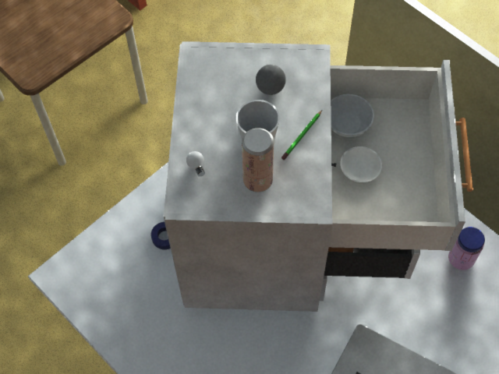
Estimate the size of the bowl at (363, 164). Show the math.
Physical span ≈ 8.1 cm
Endpoints: (340, 164), (381, 164)
Span in pixels = 381 - 340 = 41 px
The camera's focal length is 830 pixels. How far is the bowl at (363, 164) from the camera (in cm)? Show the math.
Depth = focal length × physical span / span in pixels = 830 × 8.1 / 41 = 164.0 cm
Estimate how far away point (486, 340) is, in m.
1.786
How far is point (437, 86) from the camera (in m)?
1.638
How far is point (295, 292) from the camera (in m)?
1.728
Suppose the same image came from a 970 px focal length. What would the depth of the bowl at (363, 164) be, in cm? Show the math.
Depth = focal length × physical span / span in pixels = 970 × 8.1 / 41 = 191.6 cm
